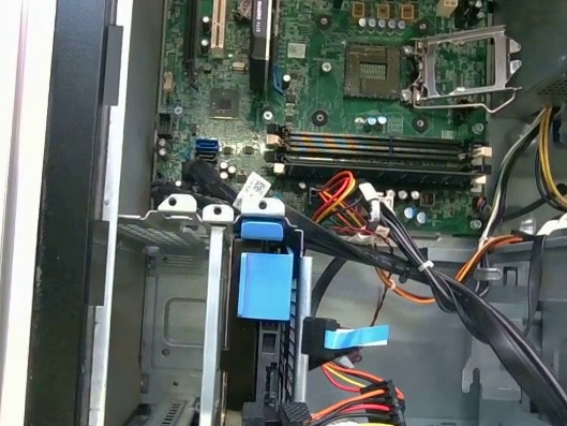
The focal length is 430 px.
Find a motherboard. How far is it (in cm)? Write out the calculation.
Position in the image: (292, 90)
Opposite edges: (160, 112), (487, 116)
Apparent size = sqrt((487 - 160)^2 + (116 - 112)^2) = 327 px
True size ≈ 24.3 cm
Depth = focal length * true size / apparent size = 430 * 24.3 / 327 = 32.0 cm
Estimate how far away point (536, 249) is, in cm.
24.1
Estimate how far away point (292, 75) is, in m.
0.316
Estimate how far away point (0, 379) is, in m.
0.325
